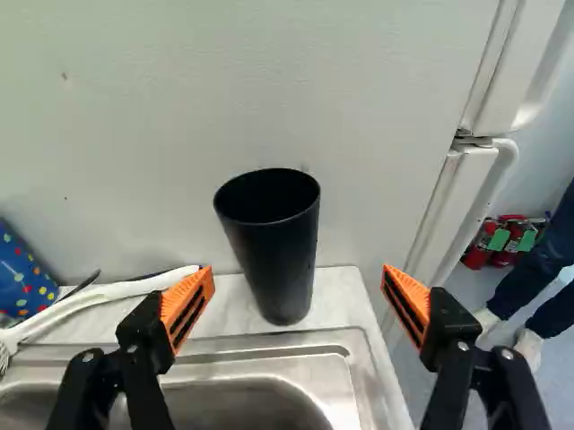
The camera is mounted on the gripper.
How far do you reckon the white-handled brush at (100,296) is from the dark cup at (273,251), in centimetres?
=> 27.7 centimetres.
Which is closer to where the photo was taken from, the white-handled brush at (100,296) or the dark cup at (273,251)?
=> The dark cup.
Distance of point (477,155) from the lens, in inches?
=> 8.9 inches.
